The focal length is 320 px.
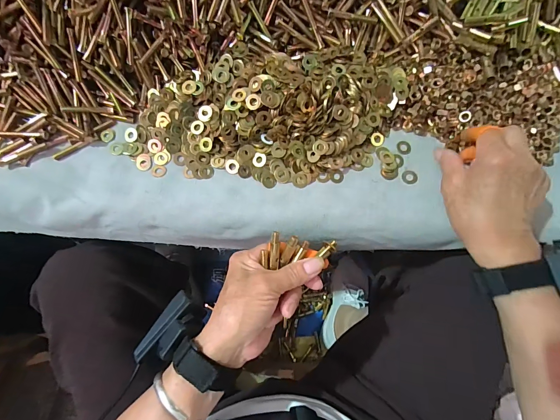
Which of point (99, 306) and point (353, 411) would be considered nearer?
point (99, 306)

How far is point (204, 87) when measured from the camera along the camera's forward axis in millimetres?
364

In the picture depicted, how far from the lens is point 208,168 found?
0.370 meters

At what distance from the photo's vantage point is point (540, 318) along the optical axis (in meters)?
0.273

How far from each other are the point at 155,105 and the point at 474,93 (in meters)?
0.368

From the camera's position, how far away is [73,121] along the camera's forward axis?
367 millimetres

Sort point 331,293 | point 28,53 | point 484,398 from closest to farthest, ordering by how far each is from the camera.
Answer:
1. point 28,53
2. point 484,398
3. point 331,293

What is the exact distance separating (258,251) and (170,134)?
18.0 cm

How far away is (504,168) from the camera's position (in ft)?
0.956

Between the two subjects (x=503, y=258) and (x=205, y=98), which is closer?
(x=503, y=258)

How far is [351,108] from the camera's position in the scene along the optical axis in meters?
0.365

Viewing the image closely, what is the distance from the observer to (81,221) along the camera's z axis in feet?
1.149

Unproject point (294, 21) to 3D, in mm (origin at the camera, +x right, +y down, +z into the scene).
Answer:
(15, -222, 378)

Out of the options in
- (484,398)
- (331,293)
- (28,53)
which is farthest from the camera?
(331,293)

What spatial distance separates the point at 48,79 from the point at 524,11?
0.550 m

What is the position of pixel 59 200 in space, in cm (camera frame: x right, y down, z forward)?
(-25.4, -1.1, 34.6)

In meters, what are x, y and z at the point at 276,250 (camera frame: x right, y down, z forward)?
(-0.004, 0.038, 0.302)

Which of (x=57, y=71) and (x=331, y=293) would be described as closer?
(x=57, y=71)

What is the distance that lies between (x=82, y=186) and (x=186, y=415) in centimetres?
26.7

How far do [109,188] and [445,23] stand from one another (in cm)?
44.5

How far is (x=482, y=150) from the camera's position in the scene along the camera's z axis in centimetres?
31.4

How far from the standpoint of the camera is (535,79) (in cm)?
39.6

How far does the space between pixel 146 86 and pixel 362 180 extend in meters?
0.279
